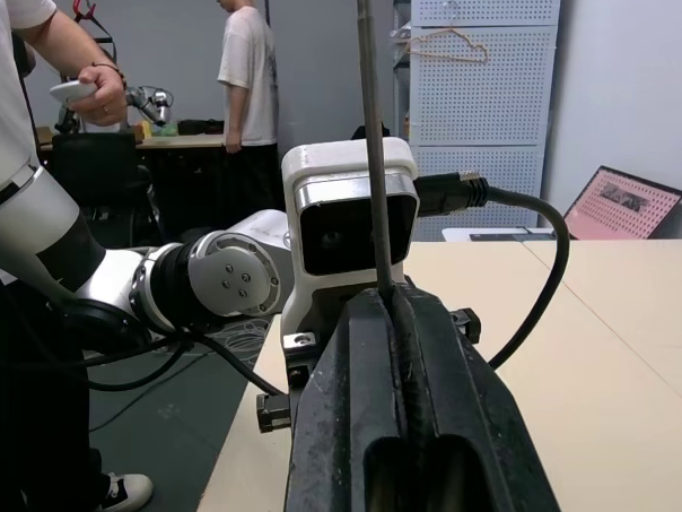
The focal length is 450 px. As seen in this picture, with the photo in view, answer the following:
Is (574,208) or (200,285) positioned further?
(574,208)

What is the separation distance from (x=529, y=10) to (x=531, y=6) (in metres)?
0.011

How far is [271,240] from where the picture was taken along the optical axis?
274 mm

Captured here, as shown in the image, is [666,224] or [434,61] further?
[434,61]

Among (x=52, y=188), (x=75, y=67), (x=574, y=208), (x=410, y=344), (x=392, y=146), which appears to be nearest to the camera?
(x=410, y=344)

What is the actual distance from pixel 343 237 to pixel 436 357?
0.089 m

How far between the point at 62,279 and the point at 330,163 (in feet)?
0.831

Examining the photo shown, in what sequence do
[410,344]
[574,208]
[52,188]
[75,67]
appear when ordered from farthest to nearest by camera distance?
[574,208]
[75,67]
[52,188]
[410,344]

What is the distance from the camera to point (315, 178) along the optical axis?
0.149 metres

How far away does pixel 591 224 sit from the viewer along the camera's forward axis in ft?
3.301

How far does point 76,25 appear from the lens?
0.806m

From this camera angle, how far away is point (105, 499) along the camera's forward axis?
996 millimetres

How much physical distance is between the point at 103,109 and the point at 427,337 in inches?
32.63

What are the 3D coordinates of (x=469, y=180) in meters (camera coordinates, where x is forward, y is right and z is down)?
(0.166, 0.048, -0.028)

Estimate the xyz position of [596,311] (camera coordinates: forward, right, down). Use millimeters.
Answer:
(520, 302, 66)

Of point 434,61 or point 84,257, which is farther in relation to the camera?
point 434,61

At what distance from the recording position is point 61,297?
1.047 ft

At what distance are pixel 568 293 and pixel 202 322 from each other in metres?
0.463

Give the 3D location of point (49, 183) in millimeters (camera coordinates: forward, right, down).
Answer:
(290, -192, -47)

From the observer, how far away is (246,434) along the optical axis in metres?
0.344

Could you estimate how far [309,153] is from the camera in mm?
153

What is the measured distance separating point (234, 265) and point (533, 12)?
1254 mm

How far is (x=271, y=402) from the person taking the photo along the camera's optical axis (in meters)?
0.181
